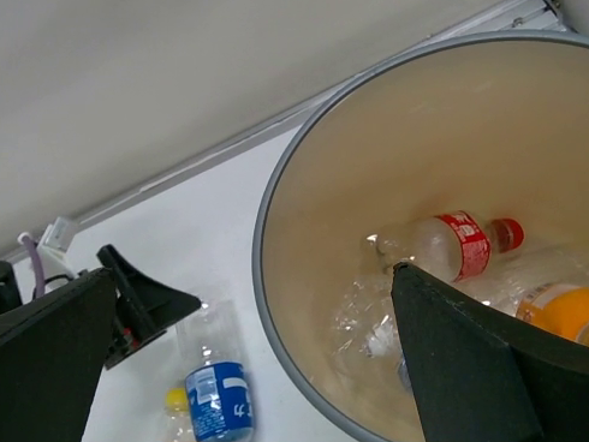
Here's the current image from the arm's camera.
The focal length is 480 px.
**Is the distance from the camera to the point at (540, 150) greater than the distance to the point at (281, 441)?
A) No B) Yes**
A)

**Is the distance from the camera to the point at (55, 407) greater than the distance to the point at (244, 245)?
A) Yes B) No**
B)

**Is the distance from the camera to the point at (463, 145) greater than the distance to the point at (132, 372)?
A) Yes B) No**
B)

